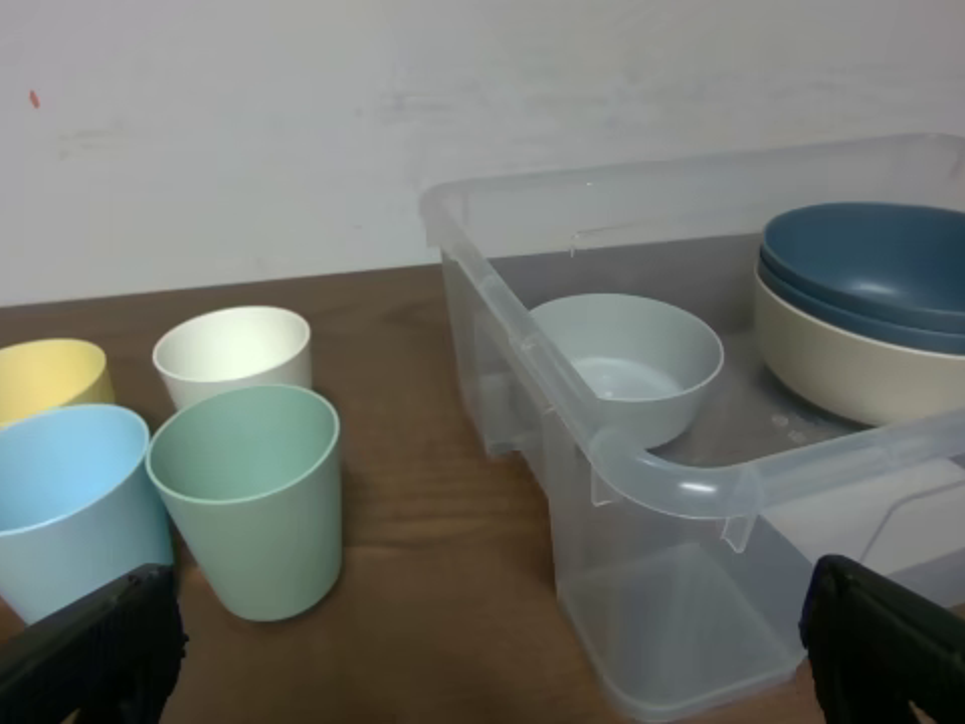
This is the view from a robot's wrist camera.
### Suppose a grasp at the current spot misses the yellow cup at (39, 375). Seen from the camera, which side of the empty grasp is the yellow cup at (39, 375) on, right or left? Answer in JSON.
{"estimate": "left"}

### If the light blue cup at (43, 535) stays put and the pale green cup at (244, 451) is nudged sideways toward it, is the pale green cup at (244, 451) nudged right or left? Answer in JSON.
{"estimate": "left"}

### If the camera image were accidentally flipped horizontally once, which side of the gripper would the yellow cup at (39, 375) be on, right or left? Answer in JSON.
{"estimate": "right"}

### From the camera's view, to sweep the light blue cup at (43, 535) away from the gripper, do you sweep to the left? Answer in JSON.
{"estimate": "yes"}

